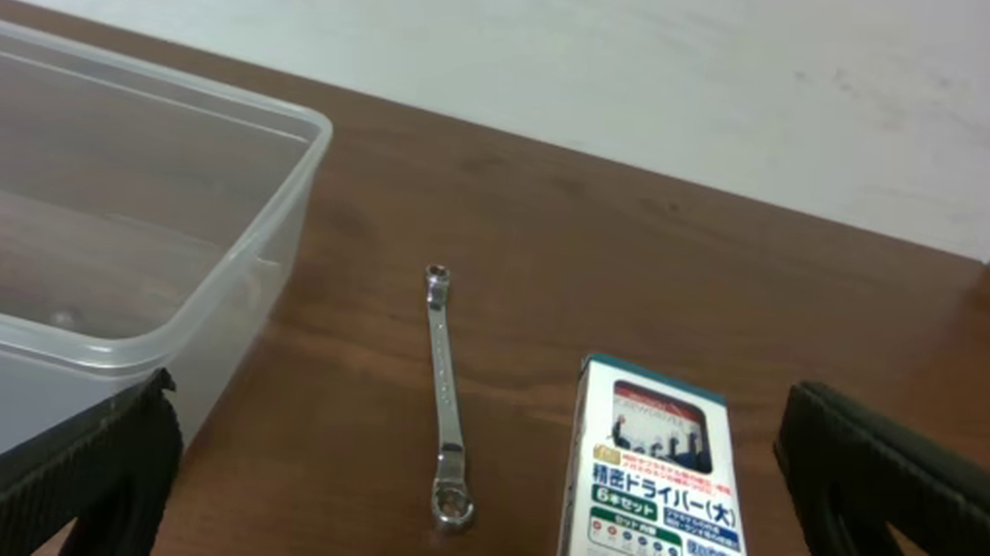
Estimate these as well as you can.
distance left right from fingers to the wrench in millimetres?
left by 11
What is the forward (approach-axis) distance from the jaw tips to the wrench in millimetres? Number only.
124
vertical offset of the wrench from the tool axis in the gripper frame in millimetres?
down by 158
